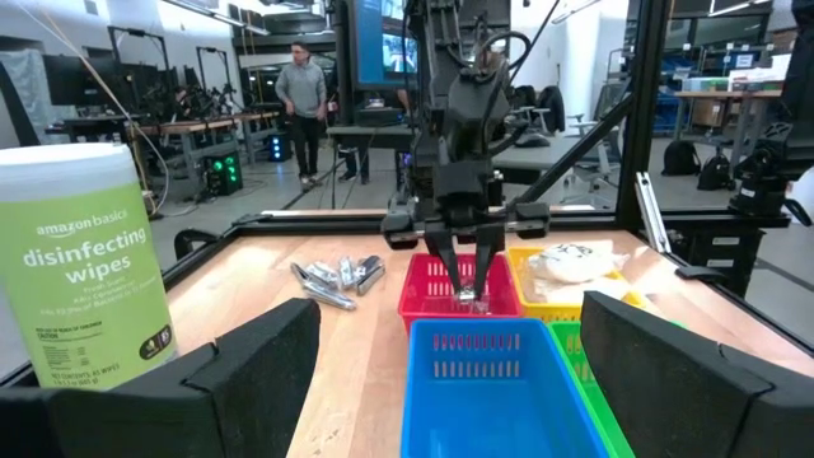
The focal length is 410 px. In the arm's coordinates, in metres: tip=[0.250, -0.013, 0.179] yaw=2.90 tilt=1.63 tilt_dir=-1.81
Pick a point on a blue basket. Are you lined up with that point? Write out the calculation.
Blue basket: at (492, 401)
Going straight down, the gripper lands: below the image
Gap right in the image ≈ 0.052 m
Gap up in the image ≈ 0.196 m
Image right, in the arm's axes = (cos(yaw), sin(yaw)) = (cos(2.90), sin(2.90)) = (-0.971, 0.239)
Image up, in the arm's axes = (-sin(yaw), cos(yaw)) = (-0.239, -0.971)
Move = gap right × image right + gap up × image up = 0.052 × (-0.971, 0.239) + 0.196 × (-0.239, -0.971) = (-0.097, -0.178) m
New position = tip + move = (0.250, -0.013) + (-0.097, -0.178) = (0.153, -0.191) m
Distance to move = √((-0.097)² + (-0.178)²) = 0.203 m
Lined up (within 0.02 m)? 0.203 ≥ 0.02, so no
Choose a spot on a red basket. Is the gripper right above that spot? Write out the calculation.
Red basket: at (427, 300)
Going straight down, the gripper lands: below the image
Gap right in the image ≈ 0.003 m
Gap up in the image ≈ 0.383 m
Image right, in the arm's axes = (cos(yaw), sin(yaw)) = (cos(2.90), sin(2.90)) = (-0.971, 0.239)
Image up, in the arm's axes = (-sin(yaw), cos(yaw)) = (-0.239, -0.971)
Move = gap right × image right + gap up × image up = 0.003 × (-0.971, 0.239) + 0.383 × (-0.239, -0.971) = (-0.094, -0.371) m
New position = tip + move = (0.250, -0.013) + (-0.094, -0.371) = (0.156, -0.384) m
Distance to move = √((-0.094)² + (-0.371)²) = 0.383 m
Lined up (within 0.02 m)? 0.383 ≥ 0.02, so no
